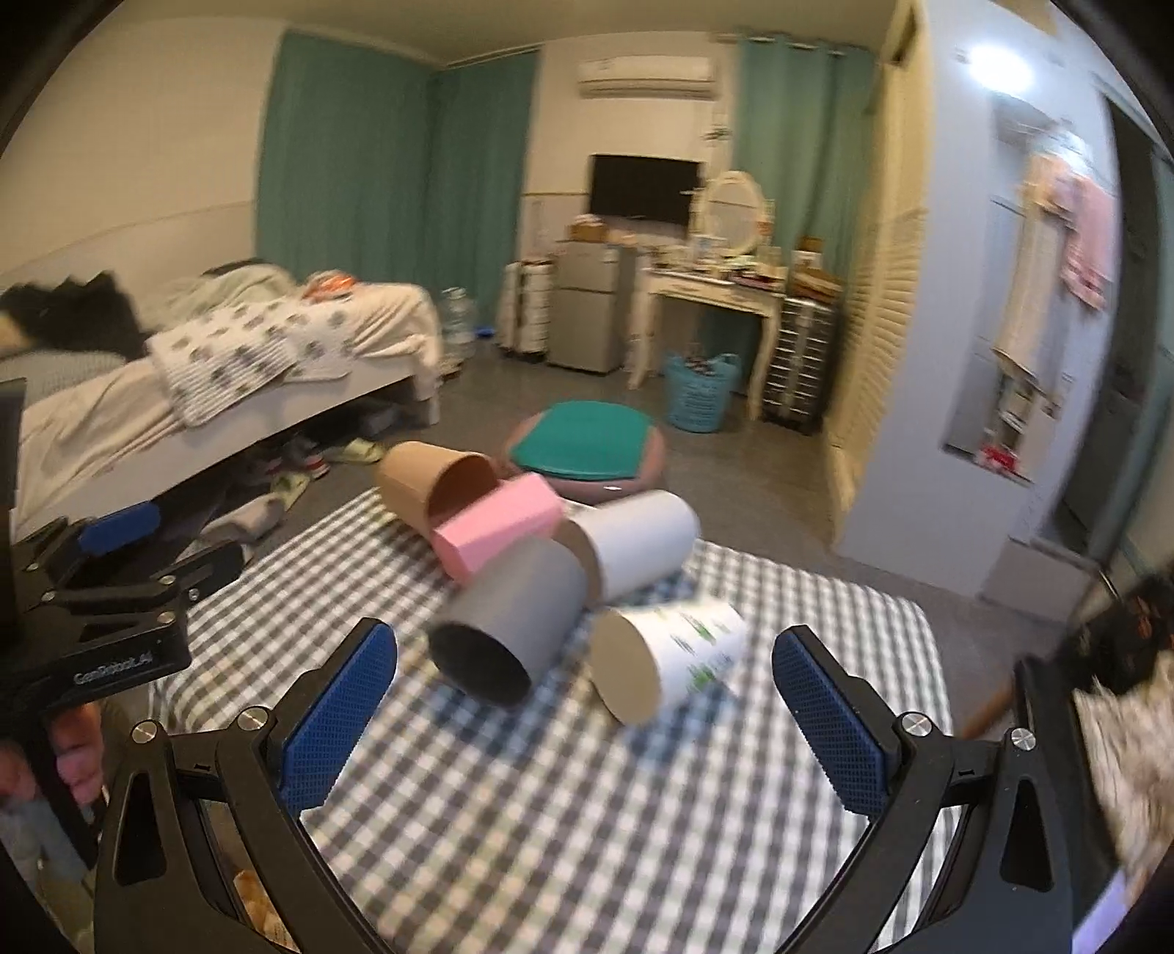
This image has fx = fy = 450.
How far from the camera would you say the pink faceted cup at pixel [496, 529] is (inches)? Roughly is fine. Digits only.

13

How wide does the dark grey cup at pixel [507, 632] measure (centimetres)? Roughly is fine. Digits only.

7

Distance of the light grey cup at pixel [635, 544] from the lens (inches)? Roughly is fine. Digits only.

12

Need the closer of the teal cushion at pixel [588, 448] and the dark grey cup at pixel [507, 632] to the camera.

dark grey cup

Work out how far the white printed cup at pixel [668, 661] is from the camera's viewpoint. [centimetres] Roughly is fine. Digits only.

22

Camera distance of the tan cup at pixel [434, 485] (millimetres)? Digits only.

358

